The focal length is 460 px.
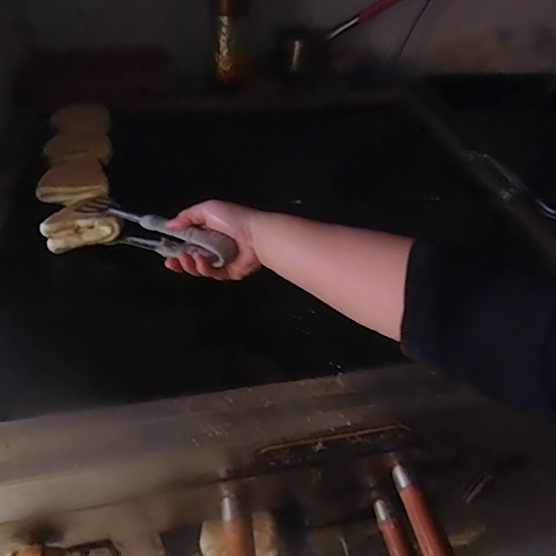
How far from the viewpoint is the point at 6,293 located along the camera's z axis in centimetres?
60.5

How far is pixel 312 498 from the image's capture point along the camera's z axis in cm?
63.6

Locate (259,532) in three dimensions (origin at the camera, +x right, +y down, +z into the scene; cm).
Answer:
(-2.4, 32.1, 58.6)

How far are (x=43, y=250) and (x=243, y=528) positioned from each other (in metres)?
0.428

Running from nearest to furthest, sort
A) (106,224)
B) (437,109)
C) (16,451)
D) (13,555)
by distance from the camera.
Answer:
1. (16,451)
2. (13,555)
3. (106,224)
4. (437,109)

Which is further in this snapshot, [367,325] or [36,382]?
[36,382]

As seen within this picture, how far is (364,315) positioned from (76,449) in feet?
0.965

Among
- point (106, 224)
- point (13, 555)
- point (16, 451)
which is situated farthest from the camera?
point (106, 224)

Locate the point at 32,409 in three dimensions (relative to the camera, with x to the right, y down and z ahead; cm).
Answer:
(-32.3, 17.2, 61.1)

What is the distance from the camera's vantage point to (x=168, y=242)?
559 mm

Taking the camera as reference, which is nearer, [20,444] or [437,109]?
[20,444]

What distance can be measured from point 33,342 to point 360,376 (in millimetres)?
434

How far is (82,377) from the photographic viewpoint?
63.7cm

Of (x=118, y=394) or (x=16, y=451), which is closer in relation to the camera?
(x=16, y=451)

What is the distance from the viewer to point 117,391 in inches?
25.58

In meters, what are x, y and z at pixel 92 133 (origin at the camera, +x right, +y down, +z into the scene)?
(-0.309, -0.241, 0.776)

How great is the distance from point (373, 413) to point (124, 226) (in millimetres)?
392

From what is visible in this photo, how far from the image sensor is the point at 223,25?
3.026 ft

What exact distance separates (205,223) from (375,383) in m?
0.247

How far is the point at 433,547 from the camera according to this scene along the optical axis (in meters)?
0.496

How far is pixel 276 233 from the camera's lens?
0.475 m

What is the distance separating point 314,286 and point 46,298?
1.242 feet

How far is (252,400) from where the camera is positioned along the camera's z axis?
1.502 ft
